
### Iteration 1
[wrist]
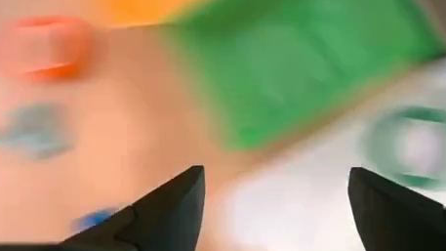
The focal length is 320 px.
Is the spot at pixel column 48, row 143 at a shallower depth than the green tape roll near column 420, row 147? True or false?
False.
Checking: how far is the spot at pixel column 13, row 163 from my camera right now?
Approximately 14.7 in.
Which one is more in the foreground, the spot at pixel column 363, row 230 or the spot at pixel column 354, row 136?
The spot at pixel column 363, row 230.
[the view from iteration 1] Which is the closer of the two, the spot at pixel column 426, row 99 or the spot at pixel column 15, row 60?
The spot at pixel column 426, row 99.
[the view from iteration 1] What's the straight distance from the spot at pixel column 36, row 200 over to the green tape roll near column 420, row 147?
Approximately 15.2 in.

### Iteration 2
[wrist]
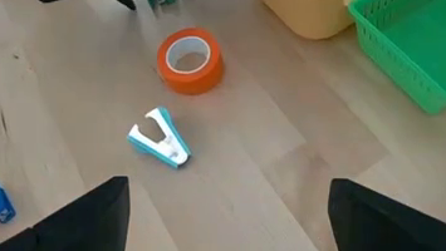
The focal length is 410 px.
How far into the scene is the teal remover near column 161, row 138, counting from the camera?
Approximately 14.9 in.
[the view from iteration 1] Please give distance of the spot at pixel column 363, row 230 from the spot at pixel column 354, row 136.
Approximately 7.1 in.

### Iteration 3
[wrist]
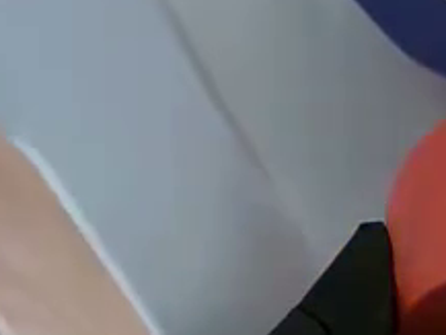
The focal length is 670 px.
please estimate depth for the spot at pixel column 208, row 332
Approximately 6.0 in.
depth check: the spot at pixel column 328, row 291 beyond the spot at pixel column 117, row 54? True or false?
False.

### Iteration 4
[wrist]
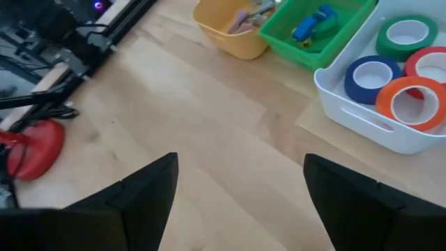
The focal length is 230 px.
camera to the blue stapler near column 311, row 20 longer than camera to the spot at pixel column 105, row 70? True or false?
False.
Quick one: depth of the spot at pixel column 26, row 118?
Approximately 23.2 in.
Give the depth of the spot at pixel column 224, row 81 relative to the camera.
Approximately 16.5 in.

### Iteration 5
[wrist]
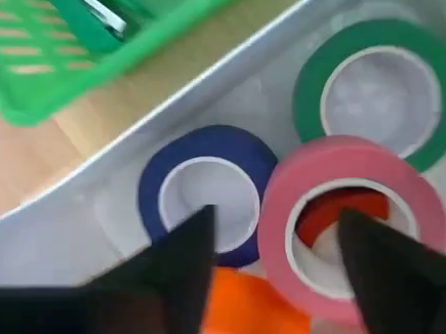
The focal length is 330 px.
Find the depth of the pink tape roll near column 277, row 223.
Approximately 4.2 in.
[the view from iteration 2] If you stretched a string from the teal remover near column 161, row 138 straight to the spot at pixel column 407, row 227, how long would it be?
Approximately 12.3 in.
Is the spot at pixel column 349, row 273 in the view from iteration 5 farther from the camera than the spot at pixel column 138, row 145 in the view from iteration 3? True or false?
False.
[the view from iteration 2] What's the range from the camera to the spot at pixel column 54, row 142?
Approximately 15.6 in.
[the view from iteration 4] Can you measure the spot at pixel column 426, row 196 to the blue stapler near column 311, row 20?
Approximately 10.7 in.
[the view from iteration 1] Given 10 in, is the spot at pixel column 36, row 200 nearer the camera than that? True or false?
False.
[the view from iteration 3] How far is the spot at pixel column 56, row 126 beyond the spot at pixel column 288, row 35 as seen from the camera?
Approximately 0.9 in.
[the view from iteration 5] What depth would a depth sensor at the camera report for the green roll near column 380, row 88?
Approximately 4.7 in.
